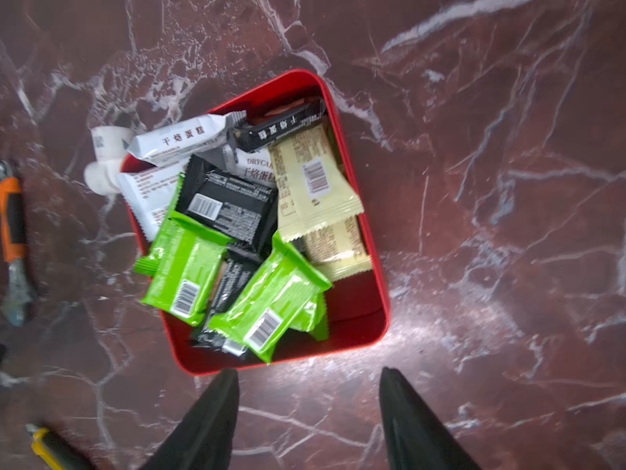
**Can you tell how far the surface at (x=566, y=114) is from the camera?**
The distance from the camera to the surface at (x=566, y=114) comes out to 19.0 cm.

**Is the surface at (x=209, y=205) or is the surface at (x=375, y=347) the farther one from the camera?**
Between the surface at (x=209, y=205) and the surface at (x=375, y=347), the object deeper in the scene is the surface at (x=375, y=347).

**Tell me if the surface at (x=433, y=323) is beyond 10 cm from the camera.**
Yes.

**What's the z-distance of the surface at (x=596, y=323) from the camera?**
The distance from the camera to the surface at (x=596, y=323) comes out to 20.1 cm.

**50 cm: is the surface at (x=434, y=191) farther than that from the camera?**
No.

